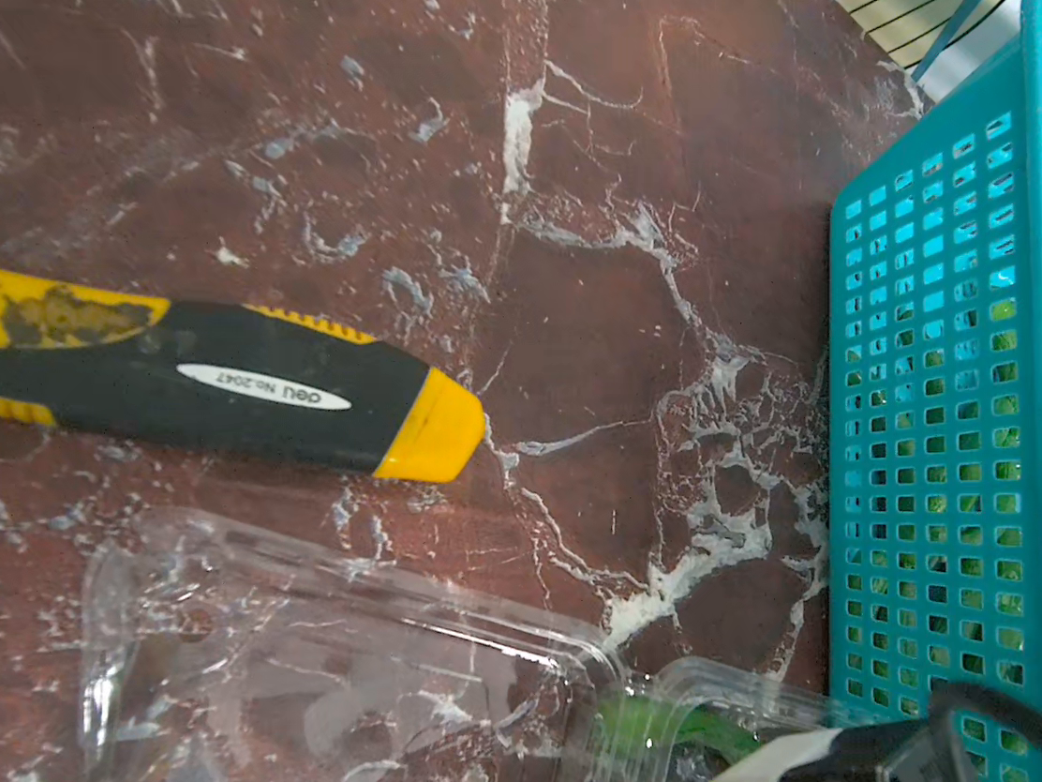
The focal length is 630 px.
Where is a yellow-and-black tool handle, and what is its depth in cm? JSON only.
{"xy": [276, 384], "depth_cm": 15.3}
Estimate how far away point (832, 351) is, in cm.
30.0
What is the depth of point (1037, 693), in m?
0.201
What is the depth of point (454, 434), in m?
0.177
